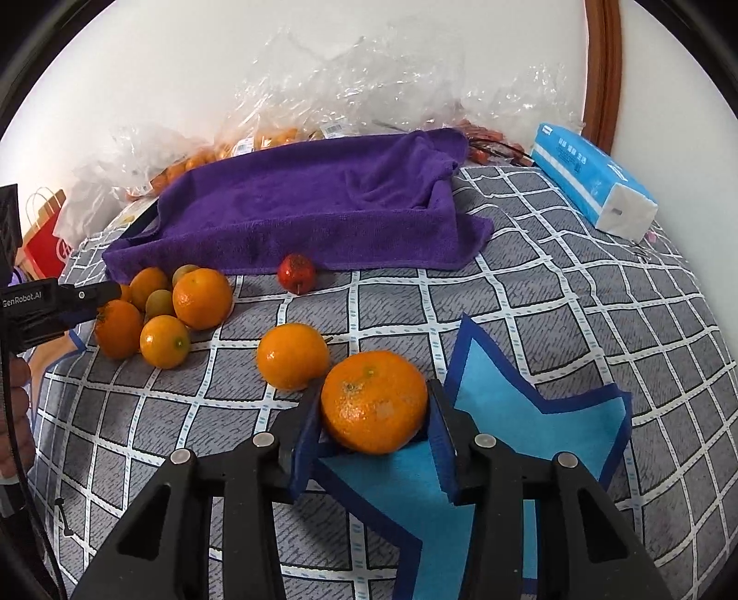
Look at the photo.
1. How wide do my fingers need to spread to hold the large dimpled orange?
39 millimetres.
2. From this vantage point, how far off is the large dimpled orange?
94 millimetres.
